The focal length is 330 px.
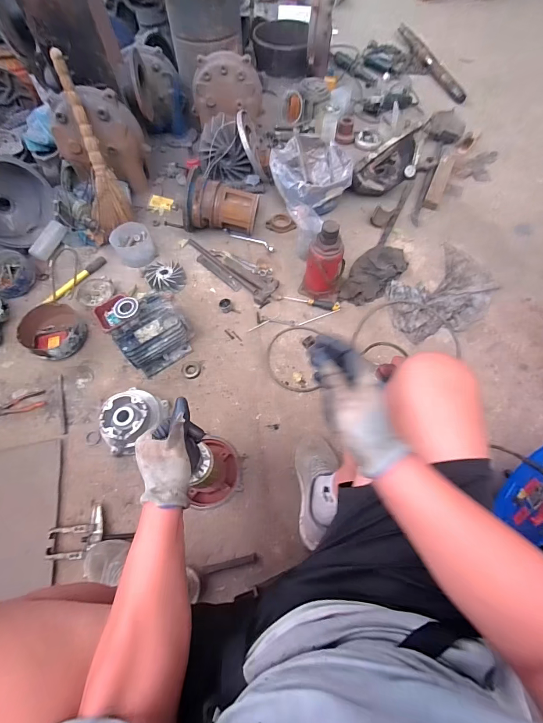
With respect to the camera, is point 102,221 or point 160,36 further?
point 160,36

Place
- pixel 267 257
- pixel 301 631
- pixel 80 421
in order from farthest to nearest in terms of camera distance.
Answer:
1. pixel 267 257
2. pixel 80 421
3. pixel 301 631

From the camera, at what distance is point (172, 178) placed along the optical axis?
1.587 meters

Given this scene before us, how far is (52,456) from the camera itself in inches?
39.67

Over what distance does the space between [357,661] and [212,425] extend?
0.768m

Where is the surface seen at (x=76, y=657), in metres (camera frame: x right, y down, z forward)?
(-0.226, 0.343, 0.380)

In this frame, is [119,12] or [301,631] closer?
[301,631]

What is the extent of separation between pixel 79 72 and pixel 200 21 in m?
0.608

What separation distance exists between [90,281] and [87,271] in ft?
0.180

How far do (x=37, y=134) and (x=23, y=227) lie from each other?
406 millimetres

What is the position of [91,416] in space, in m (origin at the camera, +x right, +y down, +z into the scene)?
(-0.580, 0.176, 1.062)

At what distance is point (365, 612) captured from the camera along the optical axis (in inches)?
15.42

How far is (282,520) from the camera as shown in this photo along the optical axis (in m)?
0.911

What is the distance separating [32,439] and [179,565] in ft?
2.852

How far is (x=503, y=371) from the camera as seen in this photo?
1138 millimetres

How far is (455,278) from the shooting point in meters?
1.349

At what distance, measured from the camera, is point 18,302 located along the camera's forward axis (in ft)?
4.156

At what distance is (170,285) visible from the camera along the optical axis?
1.266m

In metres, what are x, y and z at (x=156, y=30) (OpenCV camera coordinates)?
(-0.562, -1.619, 1.605)

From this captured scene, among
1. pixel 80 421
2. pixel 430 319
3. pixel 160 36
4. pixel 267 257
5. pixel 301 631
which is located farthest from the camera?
pixel 160 36

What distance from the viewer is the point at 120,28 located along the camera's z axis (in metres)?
1.781

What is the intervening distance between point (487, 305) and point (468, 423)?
3.397ft

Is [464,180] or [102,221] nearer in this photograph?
[102,221]
